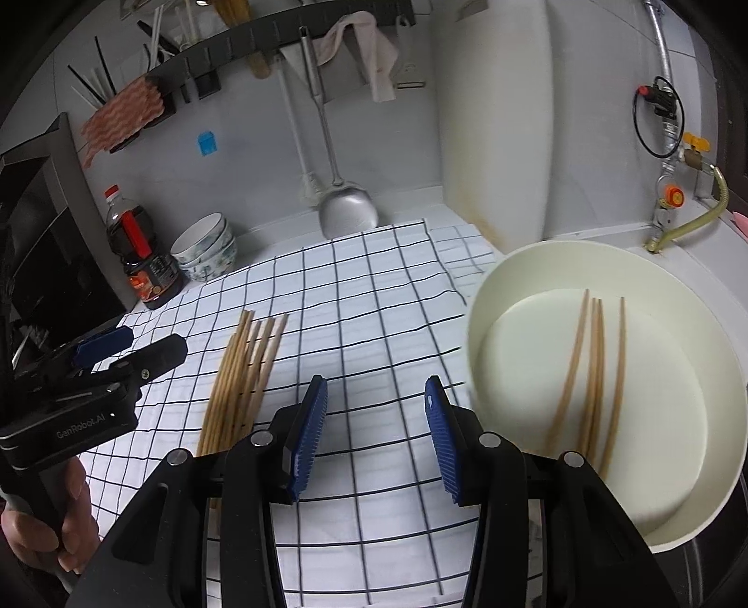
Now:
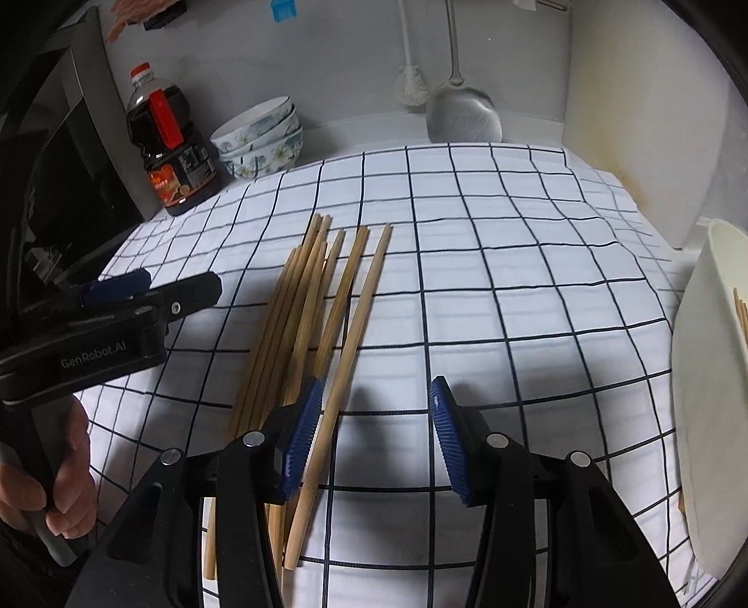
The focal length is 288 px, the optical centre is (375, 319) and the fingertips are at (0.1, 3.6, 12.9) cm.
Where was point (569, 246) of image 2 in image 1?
[404, 305]
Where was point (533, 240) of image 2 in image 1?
[376, 307]
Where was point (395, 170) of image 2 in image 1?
[295, 269]
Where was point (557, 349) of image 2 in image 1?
[377, 377]
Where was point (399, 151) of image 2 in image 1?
[298, 253]
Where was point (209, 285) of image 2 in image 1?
[173, 351]
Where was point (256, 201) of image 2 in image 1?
[208, 301]
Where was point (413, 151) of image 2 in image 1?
[308, 251]
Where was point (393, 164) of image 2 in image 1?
[294, 264]
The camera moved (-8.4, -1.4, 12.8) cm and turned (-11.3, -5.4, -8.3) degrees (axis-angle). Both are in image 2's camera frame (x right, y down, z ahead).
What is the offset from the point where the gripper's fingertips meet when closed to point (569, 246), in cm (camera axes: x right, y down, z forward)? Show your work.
Match in image 1: (404, 305)
Lens distortion: too large to triangulate
Estimated depth ≈ 18.5 cm
Right of the camera ≈ 15.4 cm
Down from the camera ≈ -5.7 cm
From the fingertips = (right, down, depth) − fingertips = (15.4, -5.7, 18.5) − (0.1, 3.6, 12.9) = (15.3, -9.3, 5.6) cm
Between the fingers? no
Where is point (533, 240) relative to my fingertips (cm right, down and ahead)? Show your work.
Match in image 1: (376, 307)
Lens distortion: too large to triangulate
Estimated depth ≈ 19.5 cm
Right of the camera ≈ 12.4 cm
Down from the camera ≈ -6.2 cm
From the fingertips = (right, down, depth) − fingertips = (12.4, -6.2, 19.5) − (0.1, 3.6, 12.9) = (12.3, -9.8, 6.6) cm
Between the fingers? no
